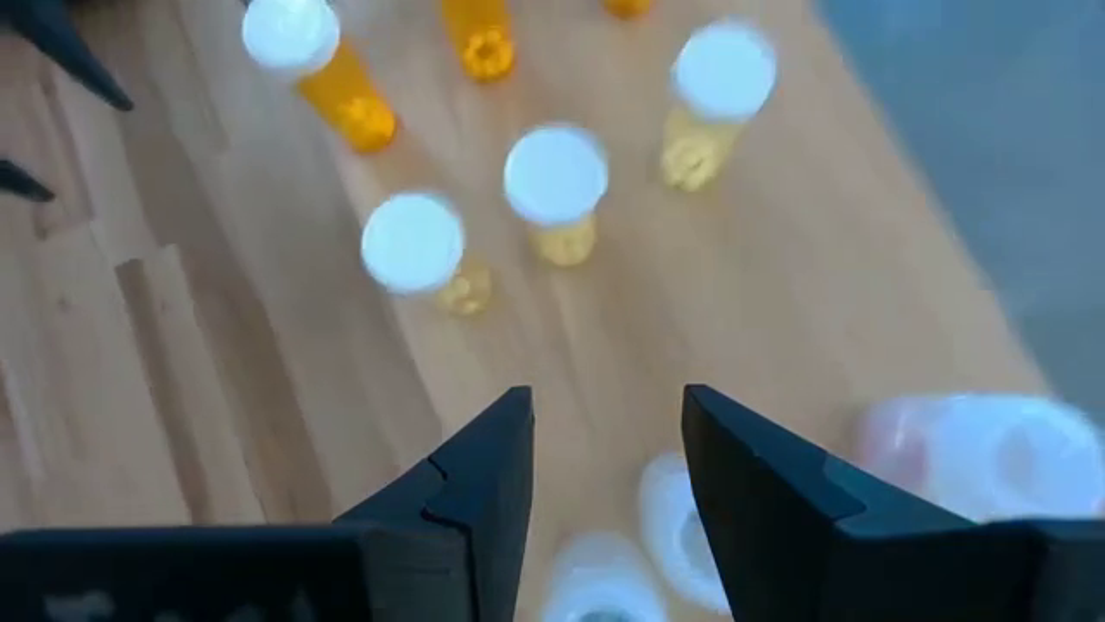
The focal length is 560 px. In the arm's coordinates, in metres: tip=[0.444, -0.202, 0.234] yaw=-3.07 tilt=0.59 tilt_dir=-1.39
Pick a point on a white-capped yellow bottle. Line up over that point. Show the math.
White-capped yellow bottle: pixel (722, 69)
Spot straight below the gripper: (611, 421)
Offset right in the picture: about 0.029 m
Offset up in the picture: about 0.089 m
Picture right, in the arm's axes = (cos(yaw), sin(yaw)) = (cos(-3.07), sin(-3.07)) = (-0.997, -0.072)
Picture up, in the arm's axes = (-sin(yaw), cos(yaw)) = (0.072, -0.997)
Move = offset right * picture right + offset up * picture up = 0.029 * (-0.997, -0.072) + 0.089 * (0.072, -0.997) = (-0.023, -0.091) m
Goal = tip + move = (0.444, -0.202) + (-0.023, -0.091) = (0.421, -0.293) m
Distance to move = sqrt((-0.023)^2 + (-0.091)^2) = 0.094 m
Already lined up (within 0.02 m)? 0.094 >= 0.02, so no
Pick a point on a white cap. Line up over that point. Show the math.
White cap: pixel (555, 171)
Spot straight below the gripper: (611, 421)
Offset right in the picture: about -0.015 m
Offset up in the picture: about 0.061 m
Picture right, in the arm's axes = (cos(yaw), sin(yaw)) = (cos(-3.07), sin(-3.07)) = (-0.997, -0.072)
Picture up, in the arm's axes = (-sin(yaw), cos(yaw)) = (0.072, -0.997)
Move = offset right * picture right + offset up * picture up = -0.015 * (-0.997, -0.072) + 0.061 * (0.072, -0.997) = (0.019, -0.060) m
Goal = tip + move = (0.444, -0.202) + (0.019, -0.060) = (0.463, -0.262) m
Distance to move = sqrt(0.019^2 + (-0.060)^2) = 0.063 m
Already lined up (within 0.02 m)? 0.063 >= 0.02, so no
